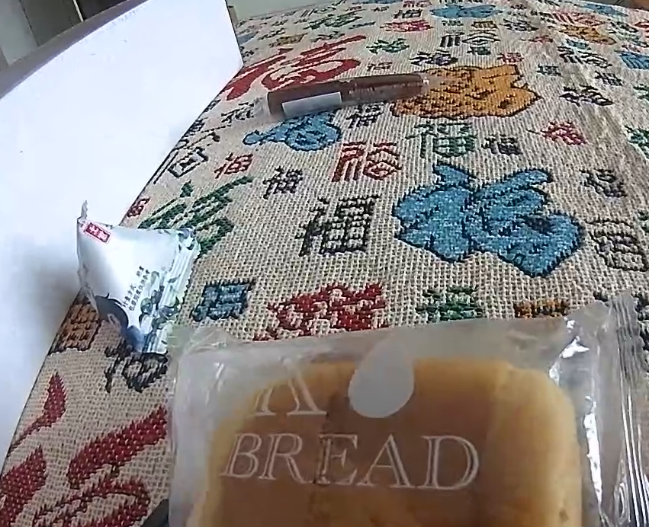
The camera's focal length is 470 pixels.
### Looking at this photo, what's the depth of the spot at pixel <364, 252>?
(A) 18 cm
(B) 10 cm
A

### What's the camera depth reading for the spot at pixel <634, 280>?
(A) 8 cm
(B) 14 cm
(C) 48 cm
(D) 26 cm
B

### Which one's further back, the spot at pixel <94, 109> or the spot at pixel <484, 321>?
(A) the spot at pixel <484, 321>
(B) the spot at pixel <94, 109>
B

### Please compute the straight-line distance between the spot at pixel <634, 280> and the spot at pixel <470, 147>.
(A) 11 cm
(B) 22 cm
A

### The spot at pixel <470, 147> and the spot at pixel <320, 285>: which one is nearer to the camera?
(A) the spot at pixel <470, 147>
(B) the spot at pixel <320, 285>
B

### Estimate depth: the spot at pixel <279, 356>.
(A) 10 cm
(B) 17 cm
A

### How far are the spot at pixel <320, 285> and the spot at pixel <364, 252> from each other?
2 cm

